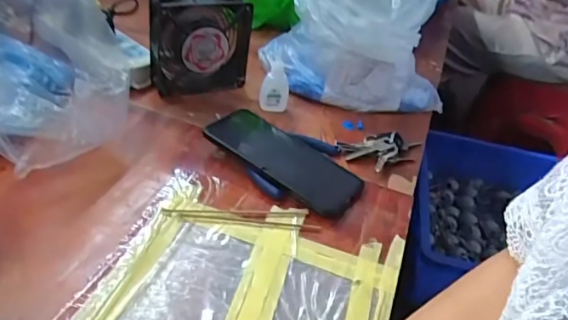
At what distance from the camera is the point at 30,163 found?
452 mm

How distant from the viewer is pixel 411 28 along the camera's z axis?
26.18 inches

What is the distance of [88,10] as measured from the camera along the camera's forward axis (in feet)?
1.78

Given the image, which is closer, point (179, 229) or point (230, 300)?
point (230, 300)

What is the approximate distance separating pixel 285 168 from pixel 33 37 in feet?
1.33

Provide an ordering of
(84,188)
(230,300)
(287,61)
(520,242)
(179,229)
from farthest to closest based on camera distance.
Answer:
(287,61) > (84,188) > (179,229) > (230,300) > (520,242)

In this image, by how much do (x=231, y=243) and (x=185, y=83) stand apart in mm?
321

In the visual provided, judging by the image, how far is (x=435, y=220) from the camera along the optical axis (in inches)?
38.89

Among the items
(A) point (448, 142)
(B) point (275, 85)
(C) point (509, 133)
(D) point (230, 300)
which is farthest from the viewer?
(C) point (509, 133)

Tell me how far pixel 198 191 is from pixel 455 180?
802 mm

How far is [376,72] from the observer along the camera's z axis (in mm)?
655

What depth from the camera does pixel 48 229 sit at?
0.44 metres

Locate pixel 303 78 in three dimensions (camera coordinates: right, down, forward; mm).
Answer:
(29, -116, 701)

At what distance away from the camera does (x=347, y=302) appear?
407mm

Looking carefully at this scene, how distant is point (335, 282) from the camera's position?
423mm

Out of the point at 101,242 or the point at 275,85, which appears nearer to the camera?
the point at 101,242

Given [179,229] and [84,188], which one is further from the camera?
[84,188]

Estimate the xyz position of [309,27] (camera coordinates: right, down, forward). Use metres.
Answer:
(0.036, -0.181, 0.673)

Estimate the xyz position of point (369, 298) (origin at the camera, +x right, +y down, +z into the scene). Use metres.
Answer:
(0.073, 0.117, 0.417)

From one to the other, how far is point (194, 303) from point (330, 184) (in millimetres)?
202

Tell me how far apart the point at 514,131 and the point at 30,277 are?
170.0 centimetres

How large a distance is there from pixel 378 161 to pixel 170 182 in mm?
235

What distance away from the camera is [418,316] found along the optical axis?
0.33 meters
